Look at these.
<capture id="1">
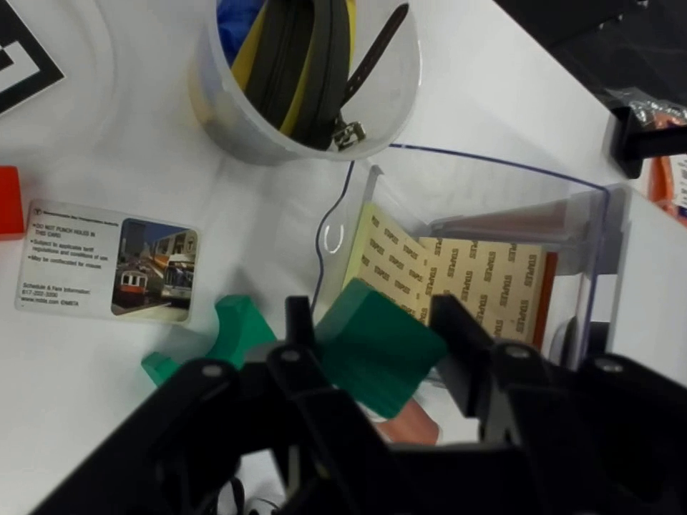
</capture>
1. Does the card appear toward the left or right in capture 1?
Left
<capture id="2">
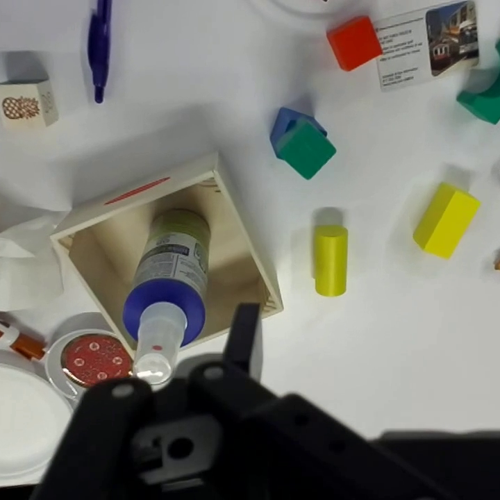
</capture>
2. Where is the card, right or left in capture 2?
Right
